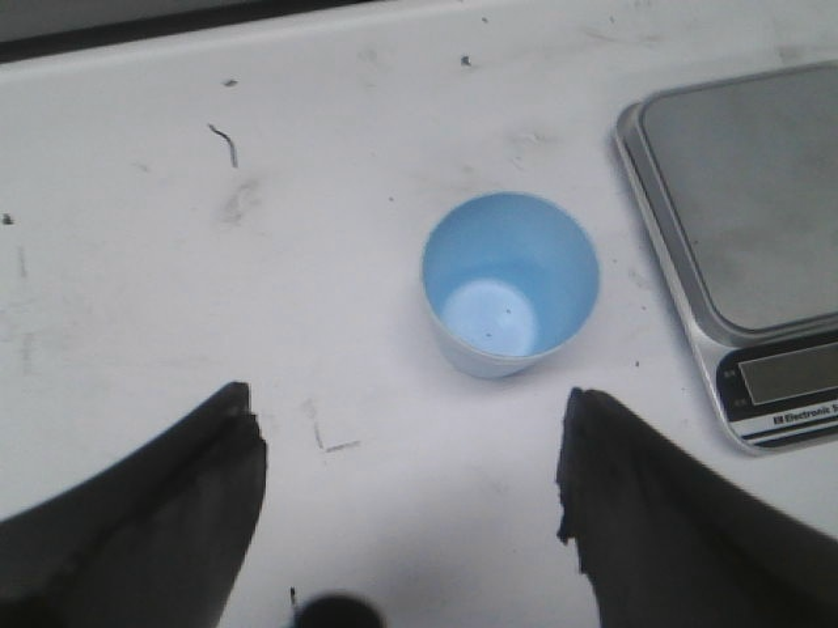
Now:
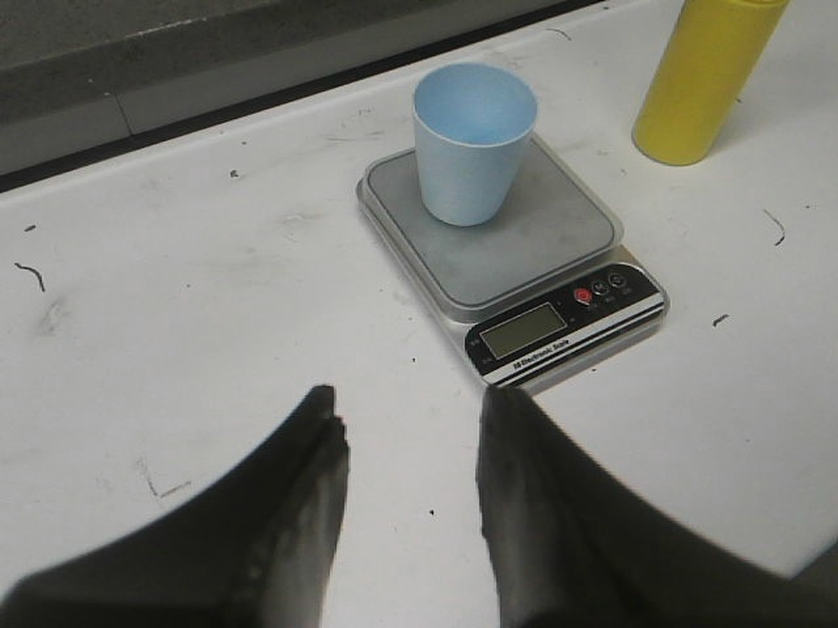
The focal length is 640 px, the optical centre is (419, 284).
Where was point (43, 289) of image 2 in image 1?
[235, 165]
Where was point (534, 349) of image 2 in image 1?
[807, 404]
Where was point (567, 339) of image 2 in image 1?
out of view
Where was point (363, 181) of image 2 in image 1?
[632, 111]
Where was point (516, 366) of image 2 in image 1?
[777, 421]
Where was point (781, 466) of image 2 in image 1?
out of view
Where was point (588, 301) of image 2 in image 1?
out of view
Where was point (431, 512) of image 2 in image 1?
hidden
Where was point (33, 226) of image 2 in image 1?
[234, 82]
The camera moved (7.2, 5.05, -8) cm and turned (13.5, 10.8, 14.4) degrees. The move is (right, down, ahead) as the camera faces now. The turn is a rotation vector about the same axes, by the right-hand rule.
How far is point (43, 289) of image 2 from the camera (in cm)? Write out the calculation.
In image 1: (235, 165)
Lens distortion: small
With the camera's turn undone = (235, 165) rotated by (-13.5, -10.8, -14.4) degrees = (91, 382)
Parallax in y = 382 - 289 = 93 px
Pixels from centre = 382 - 284 = 98 px
Depth = (focal length * move down - pixels from centre * move ahead) / parallax = (640 * 5.05 - 98 * (-8)) / 93 = (3232 - (-784)) / 93 = 4016 / 93 = 43.2 cm
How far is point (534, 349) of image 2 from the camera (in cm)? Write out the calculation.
In image 1: (807, 404)
Lens distortion: small
With the camera's turn undone = (807, 404) rotated by (-13.5, -10.8, -14.4) degrees = (708, 464)
Parallax in x = 708 - 534 = 174 px
Pixels from centre = 708 - 419 = 289 px
Depth = (focal length * move right - pixels from centre * move ahead) / parallax = (640 * 7.2 - 289 * (-8)) / 174 = (4608 - (-2312)) / 174 = 6920 / 174 = 39.8 cm
